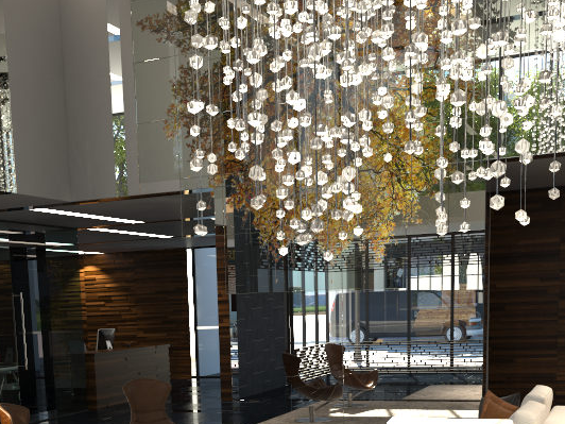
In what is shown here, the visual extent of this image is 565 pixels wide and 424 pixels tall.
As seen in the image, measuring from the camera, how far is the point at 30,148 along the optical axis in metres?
10.2

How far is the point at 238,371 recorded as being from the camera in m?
10.00

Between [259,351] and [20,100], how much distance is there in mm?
3647

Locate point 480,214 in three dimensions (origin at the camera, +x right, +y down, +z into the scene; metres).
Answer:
(1.88, 0.06, 9.29)

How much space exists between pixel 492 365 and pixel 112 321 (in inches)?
423

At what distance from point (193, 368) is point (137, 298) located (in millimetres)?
2007

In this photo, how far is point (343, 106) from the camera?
887cm

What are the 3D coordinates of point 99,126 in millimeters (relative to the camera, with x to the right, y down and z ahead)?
(-2061, -931, 10788)

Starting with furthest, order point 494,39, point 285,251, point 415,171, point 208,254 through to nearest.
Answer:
point 208,254 → point 415,171 → point 285,251 → point 494,39

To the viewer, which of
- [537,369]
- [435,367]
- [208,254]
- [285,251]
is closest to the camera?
[285,251]

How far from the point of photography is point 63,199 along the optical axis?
10.7 metres

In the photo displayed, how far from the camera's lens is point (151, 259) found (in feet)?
66.6

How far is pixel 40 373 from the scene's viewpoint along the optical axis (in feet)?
42.3

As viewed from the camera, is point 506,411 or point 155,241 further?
point 155,241

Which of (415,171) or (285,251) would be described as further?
(415,171)

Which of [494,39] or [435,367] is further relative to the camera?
[435,367]

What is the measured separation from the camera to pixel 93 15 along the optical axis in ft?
35.7

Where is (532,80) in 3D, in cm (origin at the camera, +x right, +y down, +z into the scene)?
(225, -111, 925)

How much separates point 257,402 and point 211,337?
402 inches

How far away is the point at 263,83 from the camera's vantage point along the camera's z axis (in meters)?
9.15

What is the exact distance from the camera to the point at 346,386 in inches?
377

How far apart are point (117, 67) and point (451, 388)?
5.05 meters

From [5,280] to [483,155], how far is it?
651cm
